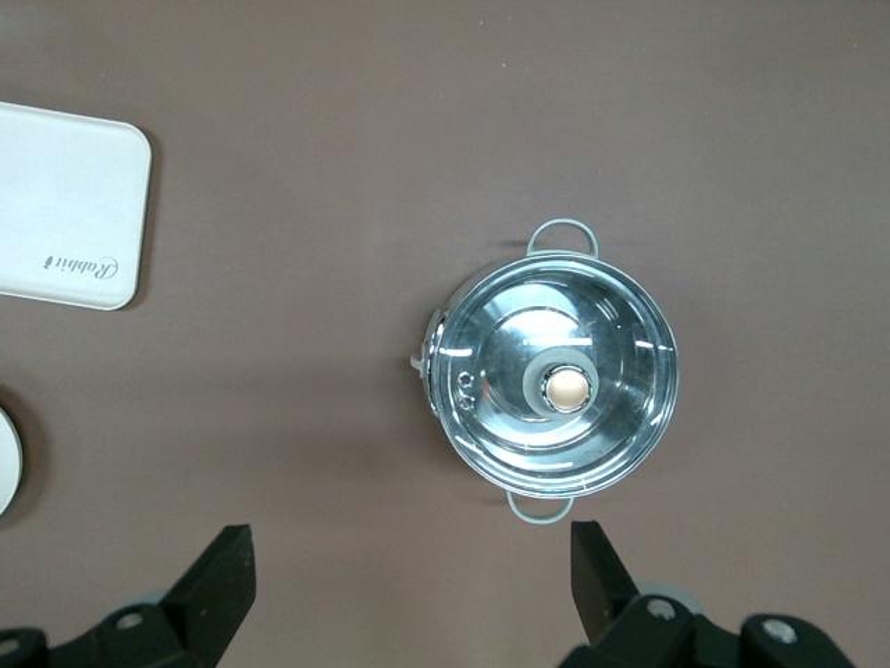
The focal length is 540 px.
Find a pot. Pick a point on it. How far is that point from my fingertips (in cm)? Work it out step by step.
Where the fingertips would meet: at (412, 532), depth ≈ 16.4 cm
Pot: at (545, 365), depth ≈ 48.7 cm
Forward = object depth - fingertip depth = 48.7 - 16.4 = 32.3 cm
Right of the fingertips ≈ 9.9 cm
Down from the fingertips ≈ -3.3 cm
Total distance = √(forward² + right² + down²) = √(32.3² + 9.9² + (-3.3)²) = 33.9 cm
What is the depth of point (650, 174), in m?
0.637
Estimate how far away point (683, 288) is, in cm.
64.9
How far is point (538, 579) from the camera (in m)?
0.677
